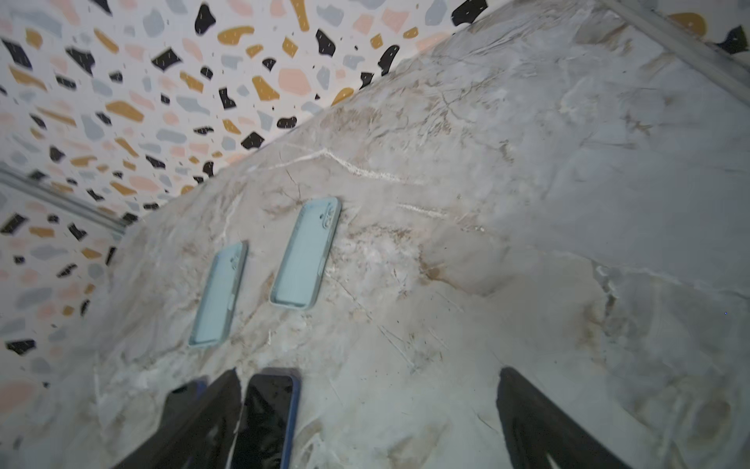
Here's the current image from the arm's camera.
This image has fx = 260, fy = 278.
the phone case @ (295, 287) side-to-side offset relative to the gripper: left 10cm
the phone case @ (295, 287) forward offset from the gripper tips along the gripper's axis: 21cm
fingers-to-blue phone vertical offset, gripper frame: down 18cm
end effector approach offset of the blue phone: 11cm
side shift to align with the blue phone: left 10cm
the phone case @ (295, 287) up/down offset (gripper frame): down 12cm
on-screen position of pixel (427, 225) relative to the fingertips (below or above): above
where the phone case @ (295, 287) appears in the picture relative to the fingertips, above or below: above
